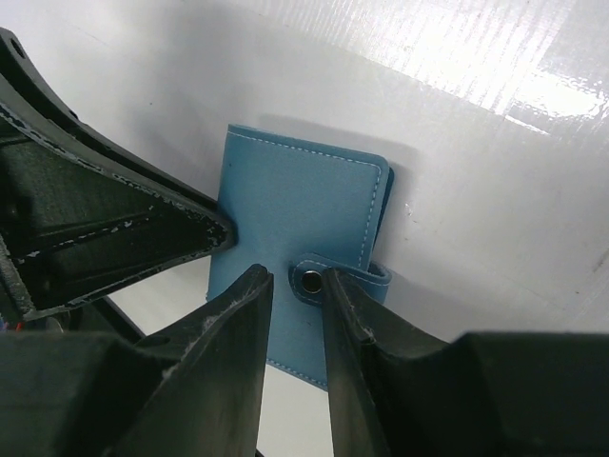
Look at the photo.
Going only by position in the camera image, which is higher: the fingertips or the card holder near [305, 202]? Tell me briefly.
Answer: The card holder near [305, 202] is higher in the camera image.
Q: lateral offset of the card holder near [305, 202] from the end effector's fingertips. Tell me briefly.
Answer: Around 0.3cm right.
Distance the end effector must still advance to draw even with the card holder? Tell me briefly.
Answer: 2.2cm ahead.
